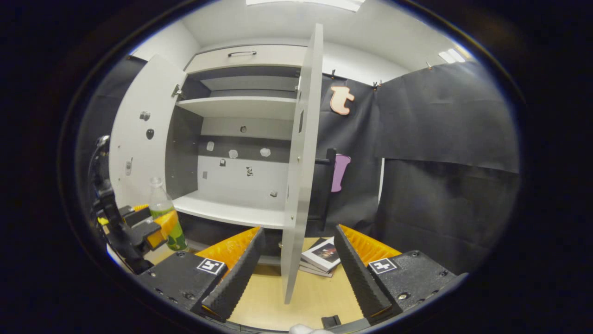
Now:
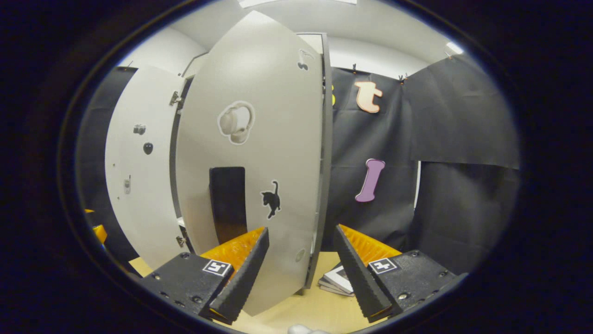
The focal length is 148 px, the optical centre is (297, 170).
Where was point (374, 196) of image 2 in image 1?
[341, 188]
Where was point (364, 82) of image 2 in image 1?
[340, 87]
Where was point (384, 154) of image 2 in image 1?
[350, 151]
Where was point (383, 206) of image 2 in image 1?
[349, 197]
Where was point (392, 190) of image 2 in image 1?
[356, 183]
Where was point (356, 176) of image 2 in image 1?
[326, 169]
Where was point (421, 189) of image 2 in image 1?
[384, 182]
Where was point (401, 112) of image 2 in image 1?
[370, 115]
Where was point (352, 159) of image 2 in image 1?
[322, 154]
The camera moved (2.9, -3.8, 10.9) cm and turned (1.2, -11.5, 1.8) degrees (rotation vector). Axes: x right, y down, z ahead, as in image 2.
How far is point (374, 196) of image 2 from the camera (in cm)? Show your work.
Same point in image 1: (341, 188)
Lens distortion: too large to triangulate
Depth by eye ≈ 81.6 cm
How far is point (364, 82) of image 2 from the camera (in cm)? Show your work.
Same point in image 1: (340, 87)
Lens distortion: too large to triangulate
Depth by eye ≈ 75.8 cm
